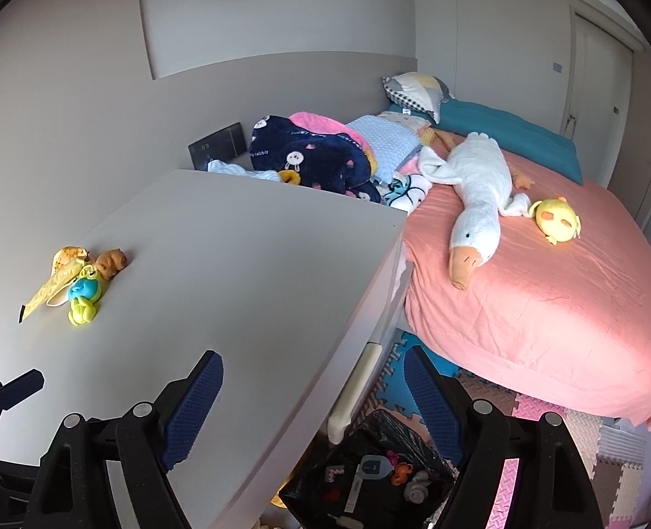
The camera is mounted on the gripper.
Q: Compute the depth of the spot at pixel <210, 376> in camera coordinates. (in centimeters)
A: It's roughly 9.7 cm from the lens.
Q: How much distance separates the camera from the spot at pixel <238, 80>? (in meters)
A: It's about 0.571 m away.
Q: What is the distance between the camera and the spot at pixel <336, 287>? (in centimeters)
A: Approximately 25.7 cm.
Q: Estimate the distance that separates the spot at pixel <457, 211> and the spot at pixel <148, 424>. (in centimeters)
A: Around 92.9 cm, point to point.
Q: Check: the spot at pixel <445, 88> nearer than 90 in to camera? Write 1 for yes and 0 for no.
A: 1
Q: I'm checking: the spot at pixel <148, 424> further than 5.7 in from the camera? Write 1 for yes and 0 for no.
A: 0
